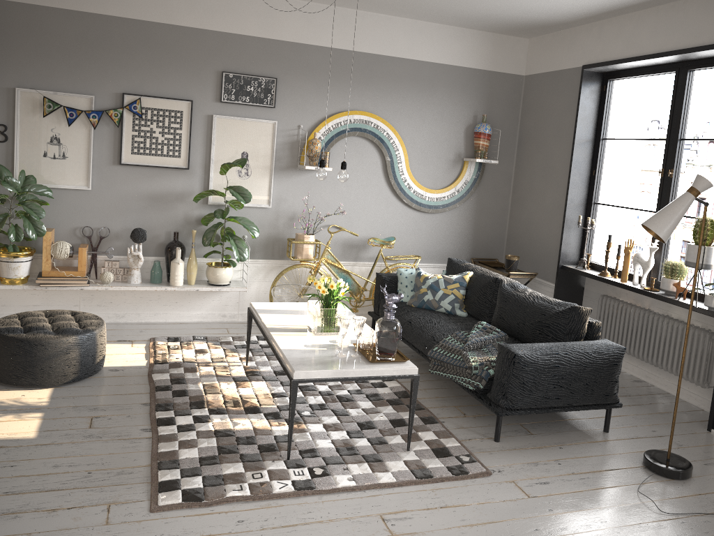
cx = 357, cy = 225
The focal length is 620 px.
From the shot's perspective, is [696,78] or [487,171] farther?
[696,78]

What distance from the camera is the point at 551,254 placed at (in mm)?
5934

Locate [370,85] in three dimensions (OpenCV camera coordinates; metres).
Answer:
(0.13, -1.35, 5.95)

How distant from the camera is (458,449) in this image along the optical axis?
3558mm

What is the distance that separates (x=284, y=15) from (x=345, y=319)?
330cm

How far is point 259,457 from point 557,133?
4.18 m

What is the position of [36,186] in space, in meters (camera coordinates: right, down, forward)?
(-2.53, -0.31, 4.87)

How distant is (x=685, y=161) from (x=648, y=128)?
4.35 m

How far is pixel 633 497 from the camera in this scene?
3.23 m

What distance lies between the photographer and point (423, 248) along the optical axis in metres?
6.37

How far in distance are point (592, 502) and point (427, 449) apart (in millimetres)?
898

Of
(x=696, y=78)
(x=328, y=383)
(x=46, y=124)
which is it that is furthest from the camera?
(x=696, y=78)

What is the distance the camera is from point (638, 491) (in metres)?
3.30

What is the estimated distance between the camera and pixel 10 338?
387 cm

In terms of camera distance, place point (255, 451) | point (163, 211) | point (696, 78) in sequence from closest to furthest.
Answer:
point (255, 451) < point (163, 211) < point (696, 78)

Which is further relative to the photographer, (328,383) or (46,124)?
(46,124)

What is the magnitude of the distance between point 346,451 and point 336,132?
3.25 metres

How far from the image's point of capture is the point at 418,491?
310 cm

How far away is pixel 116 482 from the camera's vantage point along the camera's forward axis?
295 cm

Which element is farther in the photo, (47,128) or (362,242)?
(362,242)

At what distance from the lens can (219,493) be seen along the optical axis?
2882mm

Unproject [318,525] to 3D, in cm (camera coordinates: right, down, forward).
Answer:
(-17, 133, 275)

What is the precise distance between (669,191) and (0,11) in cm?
548
